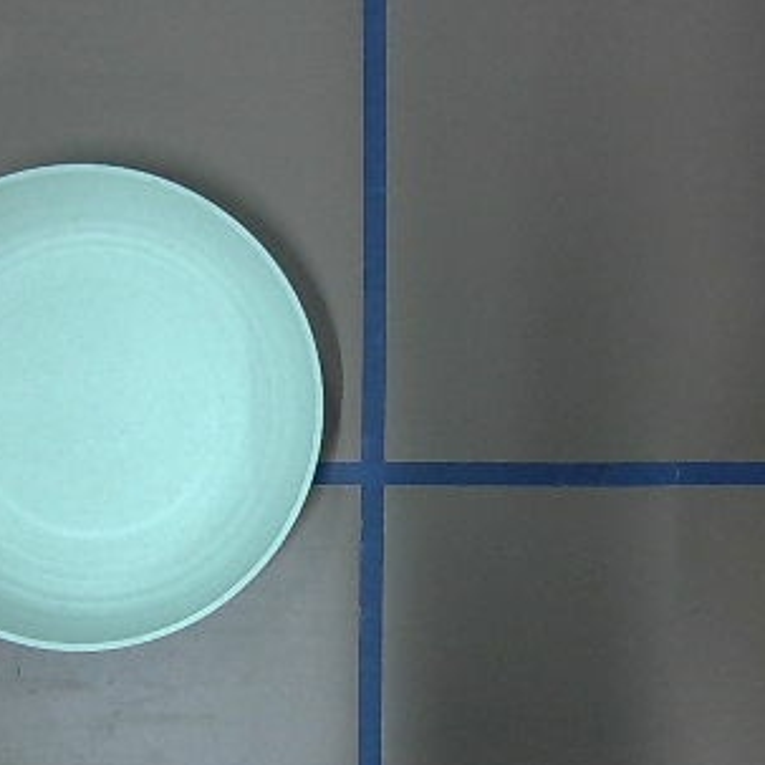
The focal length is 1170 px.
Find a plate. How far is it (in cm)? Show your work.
Pixel: (84, 379)
Opposite edges: (80, 165), (80, 650)
Apparent size = 650 − 165 = 485 px
Physical size ≈ 20.1 cm
Depth = focal length × physical size ÷ apparent size = 1170 × 20.1 ÷ 485 = 48.5 cm
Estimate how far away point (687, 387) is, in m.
0.506
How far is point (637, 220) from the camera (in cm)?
50.6
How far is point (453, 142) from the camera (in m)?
0.507
